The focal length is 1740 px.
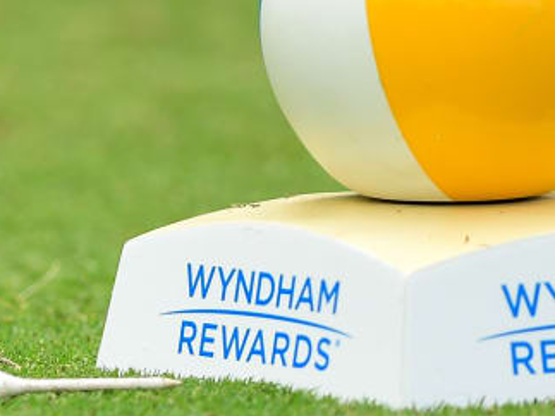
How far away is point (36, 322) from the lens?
615 cm

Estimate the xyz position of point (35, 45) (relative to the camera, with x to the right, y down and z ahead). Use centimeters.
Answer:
(-169, -114, 1239)

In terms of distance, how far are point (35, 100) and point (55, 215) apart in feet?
9.52

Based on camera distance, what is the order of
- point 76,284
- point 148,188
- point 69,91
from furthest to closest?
point 69,91 → point 148,188 → point 76,284

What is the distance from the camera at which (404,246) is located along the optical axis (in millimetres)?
4705

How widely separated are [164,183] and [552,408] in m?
4.54

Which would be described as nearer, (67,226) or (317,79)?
(317,79)

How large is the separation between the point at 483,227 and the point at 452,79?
417mm

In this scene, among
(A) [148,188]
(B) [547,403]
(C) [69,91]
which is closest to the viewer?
(B) [547,403]

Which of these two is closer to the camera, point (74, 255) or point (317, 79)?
point (317, 79)

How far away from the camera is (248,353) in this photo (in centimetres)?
500

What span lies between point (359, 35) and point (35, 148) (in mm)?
5286

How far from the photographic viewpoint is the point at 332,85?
16.2 feet

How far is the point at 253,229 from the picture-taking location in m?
5.01

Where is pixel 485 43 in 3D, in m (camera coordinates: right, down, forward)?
(0.57, -0.45, 4.76)

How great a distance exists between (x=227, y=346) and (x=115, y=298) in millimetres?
468

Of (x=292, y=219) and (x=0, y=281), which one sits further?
(x=0, y=281)

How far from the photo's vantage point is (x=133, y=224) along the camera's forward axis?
799cm

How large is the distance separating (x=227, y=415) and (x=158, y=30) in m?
8.36

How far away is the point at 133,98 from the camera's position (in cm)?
1098

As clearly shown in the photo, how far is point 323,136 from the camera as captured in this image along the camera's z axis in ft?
16.7

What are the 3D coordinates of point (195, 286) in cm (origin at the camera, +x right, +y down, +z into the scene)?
(-24, 23, 518)

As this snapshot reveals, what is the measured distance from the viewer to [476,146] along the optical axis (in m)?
4.90
